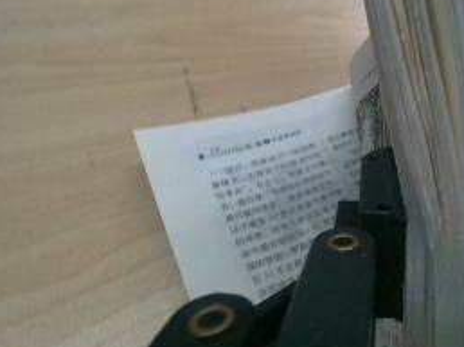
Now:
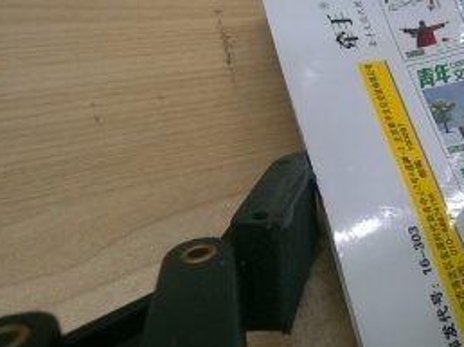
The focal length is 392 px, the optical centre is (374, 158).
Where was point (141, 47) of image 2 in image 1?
[125, 105]
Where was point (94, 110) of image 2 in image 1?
[89, 157]
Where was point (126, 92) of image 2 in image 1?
[114, 141]
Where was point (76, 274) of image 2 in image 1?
[78, 279]
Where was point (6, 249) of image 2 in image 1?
[27, 263]
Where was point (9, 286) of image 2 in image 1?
[30, 290]
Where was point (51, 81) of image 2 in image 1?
[56, 137]
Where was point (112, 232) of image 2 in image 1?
[104, 248]
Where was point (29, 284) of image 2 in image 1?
[45, 288]
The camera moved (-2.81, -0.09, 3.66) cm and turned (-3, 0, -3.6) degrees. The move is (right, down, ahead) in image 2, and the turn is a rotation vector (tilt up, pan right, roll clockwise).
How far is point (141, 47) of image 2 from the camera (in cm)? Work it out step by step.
Same point in image 1: (125, 105)
Lens distortion: small
Without the rotation = (125, 105) rotated by (3, 0, 3.6) degrees = (127, 68)
Disparity in y = 68 − 47 = 21 px
Pixels from centre = 68 − 158 = -90 px
Depth = (focal length × move down − pixels from centre × move ahead) / disparity = (392 × (-0.09) − (-90) × 3.66) / 21 = (-35.28 − (-329.4)) / 21 = 294.12 / 21 = 14.0 cm
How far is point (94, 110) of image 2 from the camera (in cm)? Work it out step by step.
Same point in image 1: (89, 157)
Lens distortion: small
Without the rotation = (89, 157) rotated by (3, 0, 3.6) degrees = (90, 119)
Disparity in y = 119 − 110 = 9 px, too small to triangulate
Depth ≈ 12.1 cm
